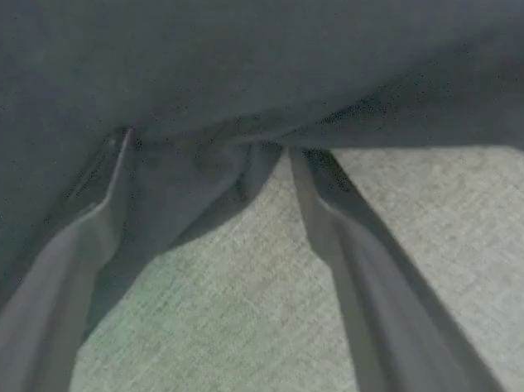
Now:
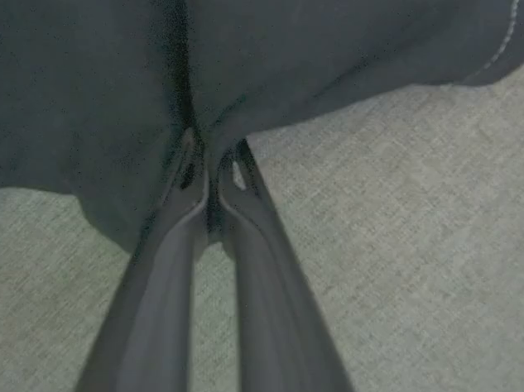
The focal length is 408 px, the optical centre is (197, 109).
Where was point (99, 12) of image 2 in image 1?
[38, 204]
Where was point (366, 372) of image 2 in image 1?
out of view
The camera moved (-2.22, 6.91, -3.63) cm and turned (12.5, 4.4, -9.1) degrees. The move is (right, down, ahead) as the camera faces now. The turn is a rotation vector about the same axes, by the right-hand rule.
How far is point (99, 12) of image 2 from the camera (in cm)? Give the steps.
Same point in image 1: (38, 204)
Lens distortion: small
Without the rotation = (38, 204) rotated by (-12.5, -4.4, 9.1) degrees = (-35, 277)
Parallax in y = 277 - 12 = 265 px
Pixels from centre = 277 - 109 = 168 px
Depth = (focal length * move down - pixels from centre * move ahead) / parallax = (408 * 6.91 - 168 * (-3.63)) / 265 = (2819.28 - (-609.84)) / 265 = 3429.12 / 265 = 12.9 cm
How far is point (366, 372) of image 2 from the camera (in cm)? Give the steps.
Same point in image 1: out of view, so can't triangulate
Estimated depth ≈ 13.6 cm
